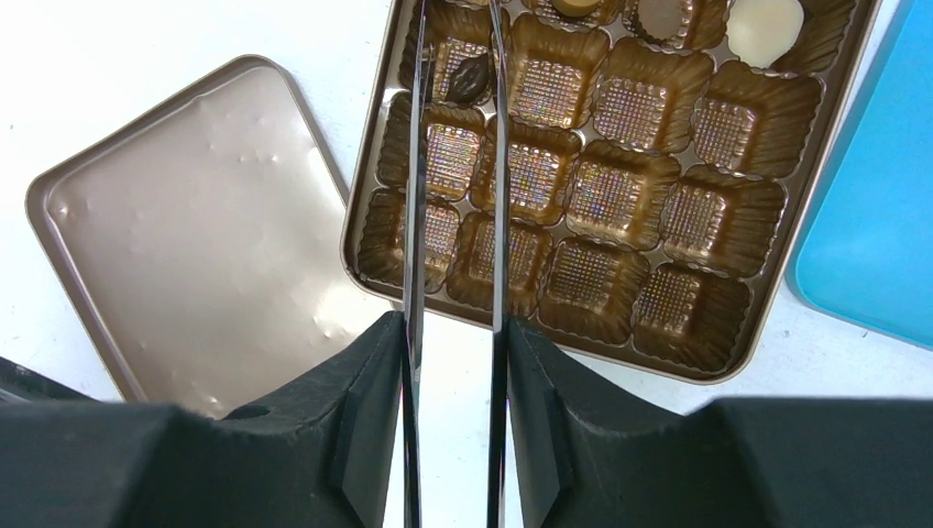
Which way should the camera pan to bring the cream cookie at (765,24) to the centre of the view, right or left? right
If the cream cookie at (765,24) and the dark cookie at (471,76) were accidentally swapped, on which side of the dark cookie at (471,76) would the cream cookie at (765,24) then be, left or right? left
To fix the centring error on the teal tray at (881,219), should the camera be rotated left or right? right
